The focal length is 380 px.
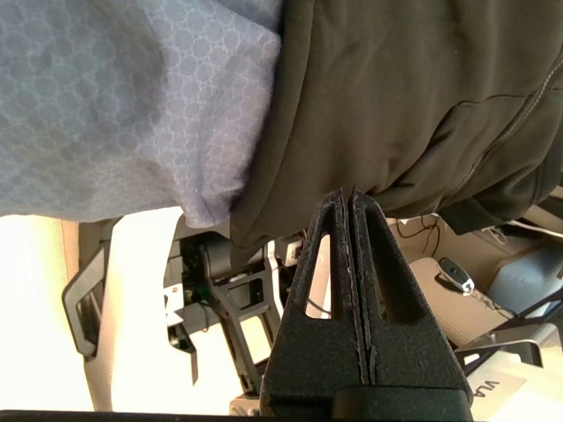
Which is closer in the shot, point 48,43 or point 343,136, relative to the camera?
point 48,43

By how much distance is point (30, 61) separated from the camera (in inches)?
5.25

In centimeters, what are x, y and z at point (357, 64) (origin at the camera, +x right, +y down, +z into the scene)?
(3.4, -6.4, 16.6)

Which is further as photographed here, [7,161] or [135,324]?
[135,324]

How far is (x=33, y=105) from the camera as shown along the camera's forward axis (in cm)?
13.9

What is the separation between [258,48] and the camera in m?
0.16

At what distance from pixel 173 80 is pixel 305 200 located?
0.12 metres

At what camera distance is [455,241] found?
1.53 m

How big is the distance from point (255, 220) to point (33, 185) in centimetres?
11.5

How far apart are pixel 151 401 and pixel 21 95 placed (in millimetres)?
696

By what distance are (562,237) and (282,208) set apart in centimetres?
146.4

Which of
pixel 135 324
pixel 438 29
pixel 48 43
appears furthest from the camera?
pixel 135 324

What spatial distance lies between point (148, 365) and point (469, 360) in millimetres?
517

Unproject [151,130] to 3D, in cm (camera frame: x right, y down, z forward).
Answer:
(-4.8, -3.0, 14.6)

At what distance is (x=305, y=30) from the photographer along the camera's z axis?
161 millimetres

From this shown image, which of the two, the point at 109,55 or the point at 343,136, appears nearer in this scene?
the point at 109,55

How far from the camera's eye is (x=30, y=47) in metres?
0.13

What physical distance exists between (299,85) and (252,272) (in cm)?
63.6

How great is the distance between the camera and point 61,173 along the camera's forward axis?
166mm

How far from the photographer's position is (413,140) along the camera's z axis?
0.809 feet

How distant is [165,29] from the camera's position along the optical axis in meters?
0.13

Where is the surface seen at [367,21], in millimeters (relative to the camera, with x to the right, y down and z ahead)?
(36, -79, 156)

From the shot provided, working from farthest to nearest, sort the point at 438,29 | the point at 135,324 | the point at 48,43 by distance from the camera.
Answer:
the point at 135,324, the point at 438,29, the point at 48,43
